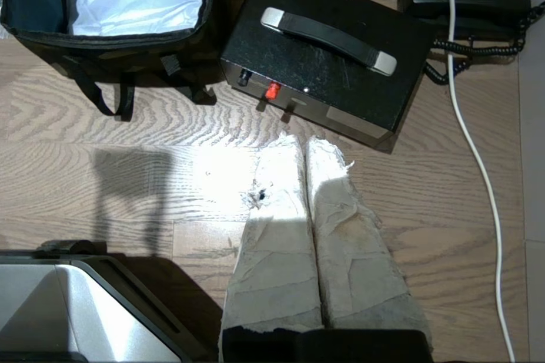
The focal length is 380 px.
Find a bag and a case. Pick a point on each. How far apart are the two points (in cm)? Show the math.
Bag: pixel (126, 52), depth ≈ 55.0 cm
Case: pixel (327, 70), depth ≈ 53.7 cm
Gap in the image plane ≈ 29.1 cm
Depth gap = 55.0 - 53.7 = 1.3 cm
Total distance = √(gap in the image plane² + depth gap²) = √(29.1² + 1.3²) = 29.1 cm
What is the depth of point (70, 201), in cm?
67.4
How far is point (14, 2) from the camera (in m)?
0.553
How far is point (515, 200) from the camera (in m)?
0.654
